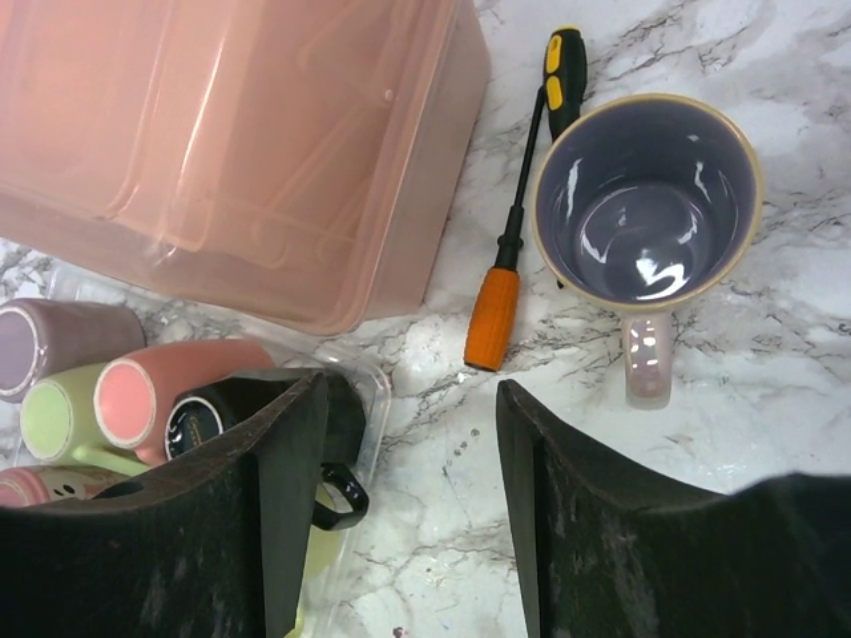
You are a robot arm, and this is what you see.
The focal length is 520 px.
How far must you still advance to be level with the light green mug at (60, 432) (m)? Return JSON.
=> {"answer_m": 0.090}
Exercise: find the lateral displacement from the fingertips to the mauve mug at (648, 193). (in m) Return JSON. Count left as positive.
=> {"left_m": -0.132}
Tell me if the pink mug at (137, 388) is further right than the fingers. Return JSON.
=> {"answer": false}
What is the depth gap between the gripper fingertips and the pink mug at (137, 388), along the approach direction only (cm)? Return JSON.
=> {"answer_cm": 9.7}
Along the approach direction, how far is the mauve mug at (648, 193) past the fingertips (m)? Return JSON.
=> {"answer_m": 0.168}
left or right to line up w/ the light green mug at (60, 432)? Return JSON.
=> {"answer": "left"}
